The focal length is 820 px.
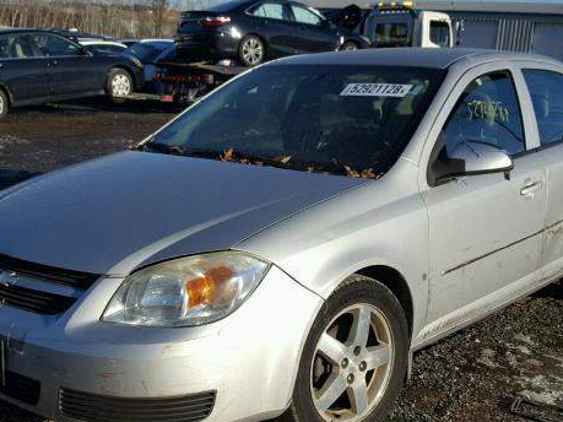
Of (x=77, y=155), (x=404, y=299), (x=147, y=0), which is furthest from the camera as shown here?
(x=147, y=0)

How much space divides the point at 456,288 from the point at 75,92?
13002mm

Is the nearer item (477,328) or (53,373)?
(53,373)

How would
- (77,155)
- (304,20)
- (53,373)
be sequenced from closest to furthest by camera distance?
1. (53,373)
2. (77,155)
3. (304,20)

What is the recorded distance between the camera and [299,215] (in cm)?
321

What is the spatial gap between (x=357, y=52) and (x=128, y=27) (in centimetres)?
5779

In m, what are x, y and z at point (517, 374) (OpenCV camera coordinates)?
(1.22, 0.85, 4.24)

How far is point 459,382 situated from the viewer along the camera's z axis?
409 cm

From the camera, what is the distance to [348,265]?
10.5 feet

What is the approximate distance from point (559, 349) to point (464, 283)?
1113mm

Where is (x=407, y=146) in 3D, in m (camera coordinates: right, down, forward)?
(0.58, -0.29, 3.76)

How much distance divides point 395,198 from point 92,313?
1421 mm

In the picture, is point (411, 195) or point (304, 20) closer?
point (411, 195)

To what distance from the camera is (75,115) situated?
52.4 feet

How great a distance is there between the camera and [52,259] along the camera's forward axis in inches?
118

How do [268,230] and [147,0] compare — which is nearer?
[268,230]

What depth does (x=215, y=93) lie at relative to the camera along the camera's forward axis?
491 cm

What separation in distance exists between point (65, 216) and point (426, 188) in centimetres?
158

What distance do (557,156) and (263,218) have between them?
224cm

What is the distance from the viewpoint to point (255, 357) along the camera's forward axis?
2.88m

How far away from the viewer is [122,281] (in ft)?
9.45

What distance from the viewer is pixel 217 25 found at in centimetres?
1457

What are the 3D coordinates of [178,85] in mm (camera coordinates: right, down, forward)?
(-1814, -2211, 14479)
